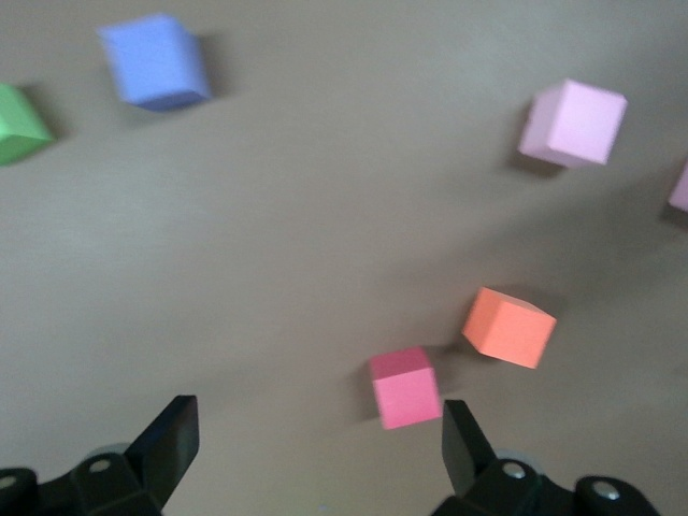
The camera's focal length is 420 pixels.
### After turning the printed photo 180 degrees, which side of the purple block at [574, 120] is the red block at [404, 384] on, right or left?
right

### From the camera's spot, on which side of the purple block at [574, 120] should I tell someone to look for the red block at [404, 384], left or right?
left

